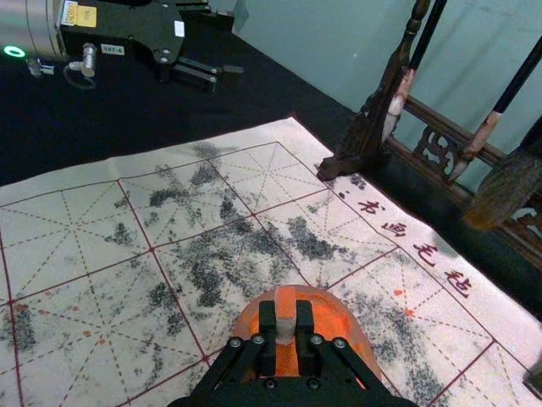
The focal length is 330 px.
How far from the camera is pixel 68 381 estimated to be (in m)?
0.199

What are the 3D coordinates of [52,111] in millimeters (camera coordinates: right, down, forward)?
(-262, -112, 401)

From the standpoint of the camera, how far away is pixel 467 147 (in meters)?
0.264

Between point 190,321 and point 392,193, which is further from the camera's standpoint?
point 392,193

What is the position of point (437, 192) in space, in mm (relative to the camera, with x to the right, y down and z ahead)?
(195, -12, 383)

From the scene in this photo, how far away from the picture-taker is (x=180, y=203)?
1.052ft

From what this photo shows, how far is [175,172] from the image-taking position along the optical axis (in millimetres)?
353

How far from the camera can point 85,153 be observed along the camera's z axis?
13.94 inches

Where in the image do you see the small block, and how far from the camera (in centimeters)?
(285,310), 15.5 centimeters

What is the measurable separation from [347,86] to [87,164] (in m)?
0.380

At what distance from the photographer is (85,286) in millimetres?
244

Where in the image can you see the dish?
(356,338)

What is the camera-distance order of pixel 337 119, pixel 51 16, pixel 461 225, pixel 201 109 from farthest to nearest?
1. pixel 337 119
2. pixel 201 109
3. pixel 461 225
4. pixel 51 16

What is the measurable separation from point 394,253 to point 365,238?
29 millimetres

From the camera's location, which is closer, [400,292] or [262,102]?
[400,292]

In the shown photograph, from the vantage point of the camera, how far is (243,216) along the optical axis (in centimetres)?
31.8

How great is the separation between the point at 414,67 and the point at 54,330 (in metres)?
0.343

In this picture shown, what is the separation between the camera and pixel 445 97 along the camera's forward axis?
398mm

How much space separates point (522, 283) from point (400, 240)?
0.111 meters
